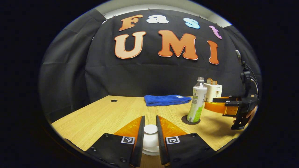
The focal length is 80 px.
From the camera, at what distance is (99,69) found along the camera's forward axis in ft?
1.942

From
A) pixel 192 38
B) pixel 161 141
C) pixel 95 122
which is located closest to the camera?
pixel 161 141

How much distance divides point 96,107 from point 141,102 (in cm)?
33.8

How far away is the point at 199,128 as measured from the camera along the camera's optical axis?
206 mm

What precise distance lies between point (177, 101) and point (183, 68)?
317 mm

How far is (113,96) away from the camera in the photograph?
666mm

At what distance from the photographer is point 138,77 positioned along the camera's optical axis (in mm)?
636

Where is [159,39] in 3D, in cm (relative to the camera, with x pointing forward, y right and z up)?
(54.1, 8.6, 46.2)

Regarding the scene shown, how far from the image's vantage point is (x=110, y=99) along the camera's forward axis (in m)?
0.567

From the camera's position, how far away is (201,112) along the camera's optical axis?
332 millimetres

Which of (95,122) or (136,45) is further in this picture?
(136,45)

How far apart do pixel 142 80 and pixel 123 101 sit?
0.258 m

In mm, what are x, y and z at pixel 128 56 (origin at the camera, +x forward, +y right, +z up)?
(589, -187, 295)

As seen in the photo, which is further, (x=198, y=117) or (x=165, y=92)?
(x=165, y=92)

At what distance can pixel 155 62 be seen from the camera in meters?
0.595

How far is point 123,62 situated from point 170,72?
419mm

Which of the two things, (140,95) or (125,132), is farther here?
(140,95)

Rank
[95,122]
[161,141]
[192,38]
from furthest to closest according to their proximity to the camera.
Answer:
[192,38]
[95,122]
[161,141]

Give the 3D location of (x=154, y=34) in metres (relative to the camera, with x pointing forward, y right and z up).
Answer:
(0.531, 0.045, 0.518)

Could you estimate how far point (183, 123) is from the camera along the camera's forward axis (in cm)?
26.8

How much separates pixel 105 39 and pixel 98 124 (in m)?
0.839

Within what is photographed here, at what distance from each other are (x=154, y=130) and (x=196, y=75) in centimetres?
64.8

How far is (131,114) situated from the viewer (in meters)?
0.369
